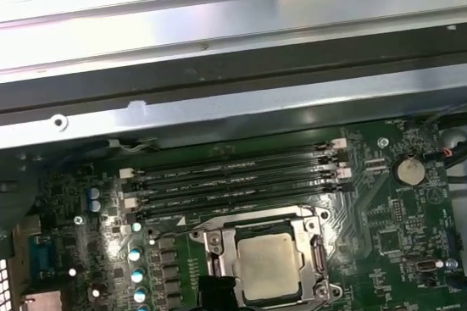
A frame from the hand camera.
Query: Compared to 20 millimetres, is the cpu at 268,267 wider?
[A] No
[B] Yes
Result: B
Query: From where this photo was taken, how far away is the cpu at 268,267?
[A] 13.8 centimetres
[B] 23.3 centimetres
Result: B
